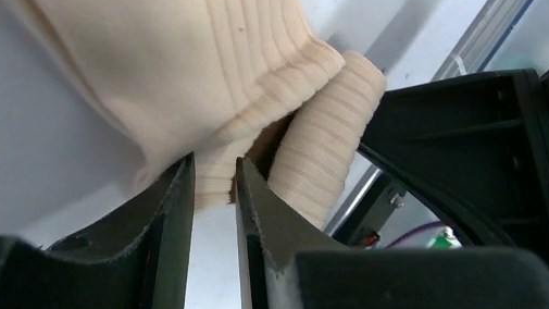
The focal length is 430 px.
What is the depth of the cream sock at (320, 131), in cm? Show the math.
Actual size ~ 3.0 cm
Opposite edges: (293, 118), (355, 149)
Apparent size = sqrt((355 - 293)**2 + (149 - 118)**2) = 69 px
Depth = focal length * actual size / apparent size = 430 * 3.0 / 69 = 18.7 cm
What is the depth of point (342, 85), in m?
0.178
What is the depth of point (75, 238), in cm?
7.6
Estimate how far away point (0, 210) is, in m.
0.116
